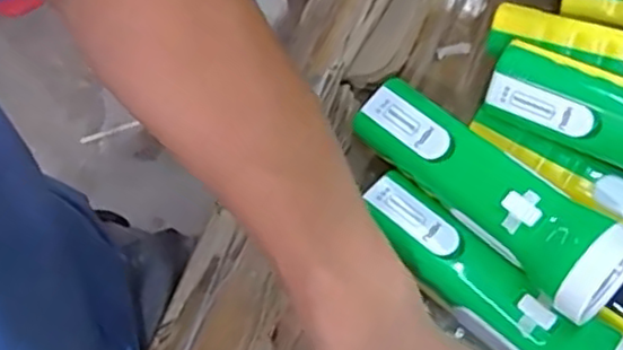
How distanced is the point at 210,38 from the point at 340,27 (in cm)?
16.5

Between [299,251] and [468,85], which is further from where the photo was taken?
[468,85]

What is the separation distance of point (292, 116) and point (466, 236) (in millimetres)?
124

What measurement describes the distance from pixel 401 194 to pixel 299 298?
0.108 meters

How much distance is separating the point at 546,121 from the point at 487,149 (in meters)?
0.037

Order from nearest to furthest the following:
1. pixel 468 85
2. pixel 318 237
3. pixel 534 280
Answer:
1. pixel 318 237
2. pixel 534 280
3. pixel 468 85

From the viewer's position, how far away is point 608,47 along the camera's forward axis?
395 millimetres

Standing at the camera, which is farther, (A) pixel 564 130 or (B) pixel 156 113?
(A) pixel 564 130

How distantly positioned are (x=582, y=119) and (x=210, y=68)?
0.640 ft

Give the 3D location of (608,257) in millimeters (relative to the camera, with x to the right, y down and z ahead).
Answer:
(144, 40, 348)

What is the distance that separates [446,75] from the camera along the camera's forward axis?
0.478 meters

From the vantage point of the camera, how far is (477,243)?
1.286ft

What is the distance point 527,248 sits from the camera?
36.5cm

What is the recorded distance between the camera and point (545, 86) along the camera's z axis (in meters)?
0.387

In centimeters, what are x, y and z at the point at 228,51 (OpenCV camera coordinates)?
(-3.7, -5.5, 33.2)

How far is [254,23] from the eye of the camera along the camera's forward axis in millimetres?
340

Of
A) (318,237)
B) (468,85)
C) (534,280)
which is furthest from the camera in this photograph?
(468,85)

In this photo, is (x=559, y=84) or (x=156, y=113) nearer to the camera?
(x=156, y=113)

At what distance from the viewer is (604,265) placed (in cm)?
34.9

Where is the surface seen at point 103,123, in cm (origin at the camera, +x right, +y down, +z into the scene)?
(-37.0, -9.2, 134.4)

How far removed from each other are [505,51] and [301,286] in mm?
178

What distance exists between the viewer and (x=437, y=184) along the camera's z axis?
0.392m

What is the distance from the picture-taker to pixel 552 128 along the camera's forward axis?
39.2 cm
